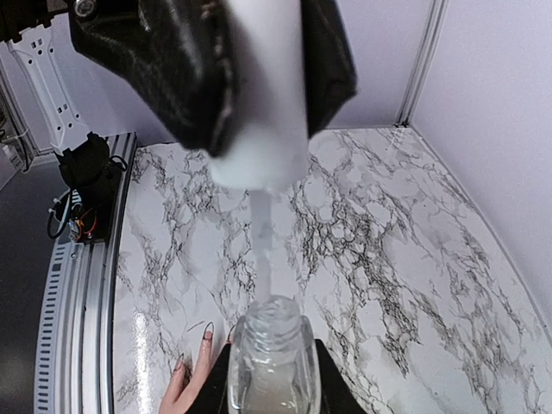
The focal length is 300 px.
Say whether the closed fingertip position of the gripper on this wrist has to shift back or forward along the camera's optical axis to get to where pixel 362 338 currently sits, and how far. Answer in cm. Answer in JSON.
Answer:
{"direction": "forward", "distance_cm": 27.3}

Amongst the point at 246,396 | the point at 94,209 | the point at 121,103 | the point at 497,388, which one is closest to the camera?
the point at 246,396

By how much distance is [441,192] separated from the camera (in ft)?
1.861

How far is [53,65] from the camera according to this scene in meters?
0.301

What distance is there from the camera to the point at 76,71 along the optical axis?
20.43 inches

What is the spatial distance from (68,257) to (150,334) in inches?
8.33

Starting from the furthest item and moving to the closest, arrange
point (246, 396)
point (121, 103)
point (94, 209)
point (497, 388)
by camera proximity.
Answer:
point (121, 103), point (94, 209), point (497, 388), point (246, 396)

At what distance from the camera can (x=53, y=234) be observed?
45.1cm

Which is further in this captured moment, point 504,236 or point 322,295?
point 504,236

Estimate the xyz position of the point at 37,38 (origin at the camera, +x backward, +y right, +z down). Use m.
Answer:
(-0.263, -0.301, -0.216)

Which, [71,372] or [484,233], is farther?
[484,233]

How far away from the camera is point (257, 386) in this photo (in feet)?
0.223

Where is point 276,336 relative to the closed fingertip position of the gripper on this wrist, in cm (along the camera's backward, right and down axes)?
(1.5, 0.1, -1.5)

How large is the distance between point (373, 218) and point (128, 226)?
0.430 meters

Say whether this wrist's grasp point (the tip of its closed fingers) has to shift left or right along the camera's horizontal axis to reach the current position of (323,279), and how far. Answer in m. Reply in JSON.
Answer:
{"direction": "right", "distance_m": 0.081}

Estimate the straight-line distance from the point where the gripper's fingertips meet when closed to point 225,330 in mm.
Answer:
304

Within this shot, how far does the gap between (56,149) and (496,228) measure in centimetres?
82.5

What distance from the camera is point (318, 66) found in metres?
0.040

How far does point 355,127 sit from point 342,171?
24.9 centimetres

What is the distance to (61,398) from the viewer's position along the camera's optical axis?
27.4 centimetres

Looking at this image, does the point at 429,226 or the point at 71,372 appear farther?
the point at 429,226

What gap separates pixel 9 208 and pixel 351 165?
30.12 inches

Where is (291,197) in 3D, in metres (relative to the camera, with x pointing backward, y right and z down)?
(-0.539, 0.041, -0.014)

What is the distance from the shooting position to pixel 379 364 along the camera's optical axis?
34.0cm

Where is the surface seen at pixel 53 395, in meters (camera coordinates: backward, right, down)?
(-0.273, -0.295, 0.261)

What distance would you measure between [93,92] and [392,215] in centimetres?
68.9

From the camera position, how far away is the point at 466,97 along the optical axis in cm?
54.5
